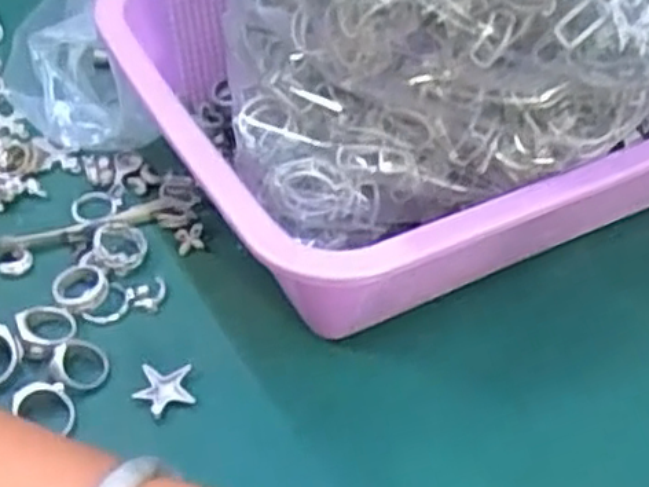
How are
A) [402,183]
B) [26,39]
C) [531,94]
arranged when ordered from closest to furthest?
1. [531,94]
2. [402,183]
3. [26,39]

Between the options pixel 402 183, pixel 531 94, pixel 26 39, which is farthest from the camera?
pixel 26 39

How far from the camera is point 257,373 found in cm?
38.1

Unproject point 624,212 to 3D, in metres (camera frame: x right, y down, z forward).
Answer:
(0.145, -0.015, 0.438)

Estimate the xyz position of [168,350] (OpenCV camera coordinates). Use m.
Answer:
(-0.065, 0.045, 0.384)

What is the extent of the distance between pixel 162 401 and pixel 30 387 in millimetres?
51

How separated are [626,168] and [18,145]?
0.967ft

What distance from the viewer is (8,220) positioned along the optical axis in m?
0.43

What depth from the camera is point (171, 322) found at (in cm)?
39.7

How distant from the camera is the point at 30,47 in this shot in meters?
0.48

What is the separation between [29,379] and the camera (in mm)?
367

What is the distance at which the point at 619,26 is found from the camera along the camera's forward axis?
11.25 inches

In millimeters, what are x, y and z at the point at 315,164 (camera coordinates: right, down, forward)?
(-4, -31, 361)

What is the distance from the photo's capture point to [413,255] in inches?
12.59

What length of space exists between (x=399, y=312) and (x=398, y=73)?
4.27 inches

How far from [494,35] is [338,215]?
0.10 meters

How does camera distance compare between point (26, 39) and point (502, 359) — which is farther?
point (26, 39)

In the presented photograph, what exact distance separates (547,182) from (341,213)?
0.267 ft

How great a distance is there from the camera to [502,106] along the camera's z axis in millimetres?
332

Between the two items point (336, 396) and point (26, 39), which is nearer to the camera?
point (336, 396)

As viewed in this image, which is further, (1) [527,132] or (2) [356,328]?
(2) [356,328]

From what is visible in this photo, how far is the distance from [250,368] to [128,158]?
0.456 ft

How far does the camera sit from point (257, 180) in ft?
1.25
